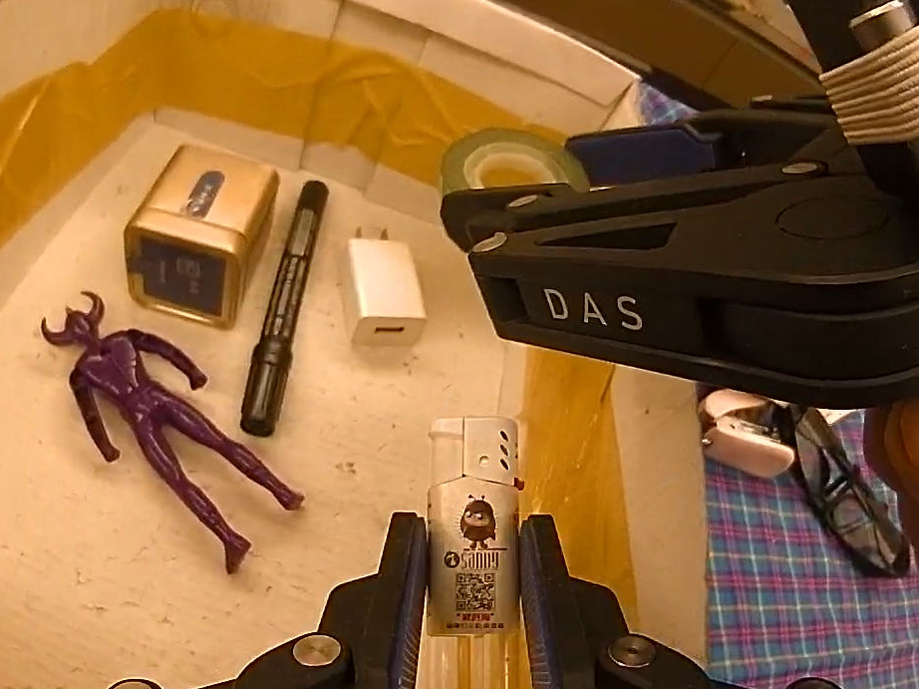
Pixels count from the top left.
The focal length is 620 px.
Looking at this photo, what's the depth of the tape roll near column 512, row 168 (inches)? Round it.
I'd estimate 7 inches.
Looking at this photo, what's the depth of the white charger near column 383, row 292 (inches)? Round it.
I'd estimate 10 inches.
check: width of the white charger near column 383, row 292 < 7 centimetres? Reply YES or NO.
YES
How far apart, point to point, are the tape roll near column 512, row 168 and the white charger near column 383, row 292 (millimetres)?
82 millimetres or so.
